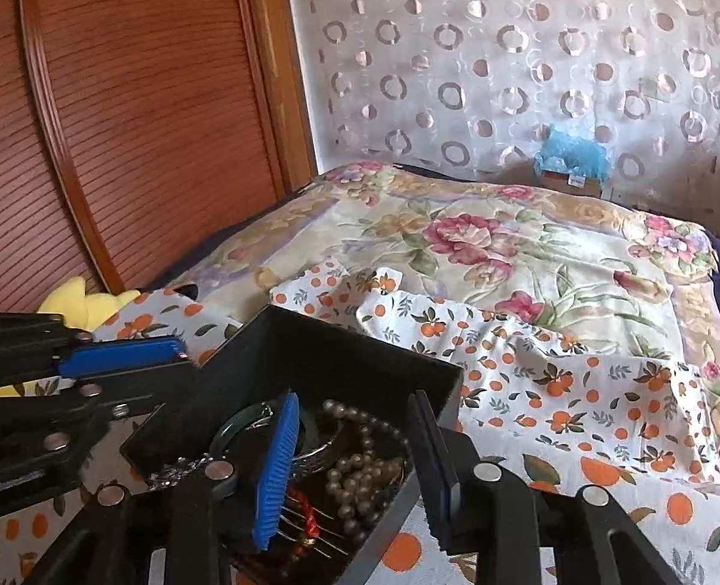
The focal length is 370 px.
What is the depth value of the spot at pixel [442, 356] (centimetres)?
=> about 59.9 cm
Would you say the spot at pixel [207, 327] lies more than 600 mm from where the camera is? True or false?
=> false
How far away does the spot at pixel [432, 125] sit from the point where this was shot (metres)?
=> about 1.786 m
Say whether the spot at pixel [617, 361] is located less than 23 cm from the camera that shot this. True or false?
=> false
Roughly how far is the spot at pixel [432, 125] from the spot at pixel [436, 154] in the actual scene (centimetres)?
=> about 16.4 cm
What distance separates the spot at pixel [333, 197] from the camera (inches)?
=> about 45.4 in
